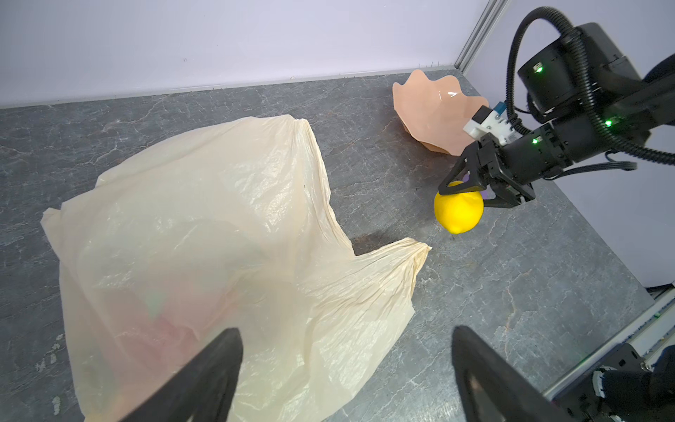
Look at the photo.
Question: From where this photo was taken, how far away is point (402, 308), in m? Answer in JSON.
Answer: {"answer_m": 0.304}

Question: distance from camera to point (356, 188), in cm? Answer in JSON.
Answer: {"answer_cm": 46.8}

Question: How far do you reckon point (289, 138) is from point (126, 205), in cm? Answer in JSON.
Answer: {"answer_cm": 16.8}

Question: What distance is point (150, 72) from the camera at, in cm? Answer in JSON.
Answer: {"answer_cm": 49.1}

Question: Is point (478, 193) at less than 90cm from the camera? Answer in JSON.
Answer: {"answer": true}

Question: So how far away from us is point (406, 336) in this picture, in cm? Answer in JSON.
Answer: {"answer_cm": 35.6}

